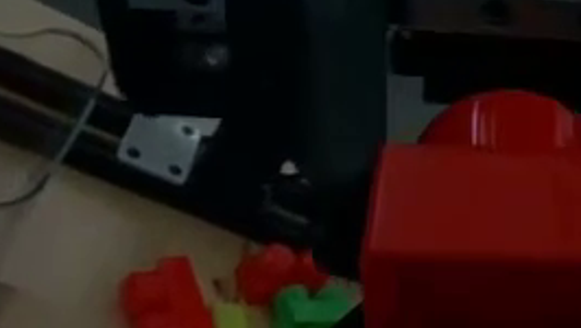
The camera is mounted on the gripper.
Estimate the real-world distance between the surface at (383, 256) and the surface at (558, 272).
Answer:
17 mm
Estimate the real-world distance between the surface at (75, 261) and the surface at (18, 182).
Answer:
70 mm
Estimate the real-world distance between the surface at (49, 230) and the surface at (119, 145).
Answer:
89 mm
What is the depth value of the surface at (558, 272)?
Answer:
62 mm
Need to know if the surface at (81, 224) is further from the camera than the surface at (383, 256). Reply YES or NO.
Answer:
YES
